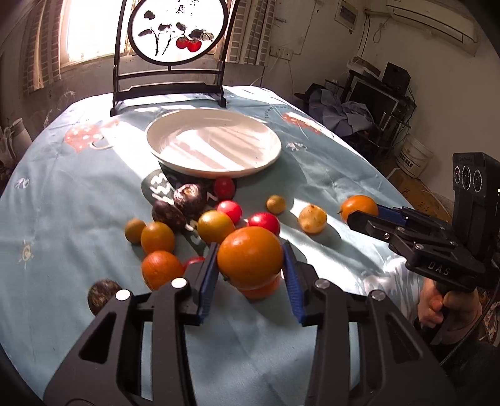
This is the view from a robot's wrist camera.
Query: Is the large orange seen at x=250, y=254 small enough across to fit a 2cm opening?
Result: no
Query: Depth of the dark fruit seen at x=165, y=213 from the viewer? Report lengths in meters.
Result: The dark fruit seen at x=165, y=213 sits about 0.187m away.
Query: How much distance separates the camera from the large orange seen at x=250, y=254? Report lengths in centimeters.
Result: The depth is 9.7cm.
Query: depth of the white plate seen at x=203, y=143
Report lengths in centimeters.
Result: I'd estimate 35.1cm.
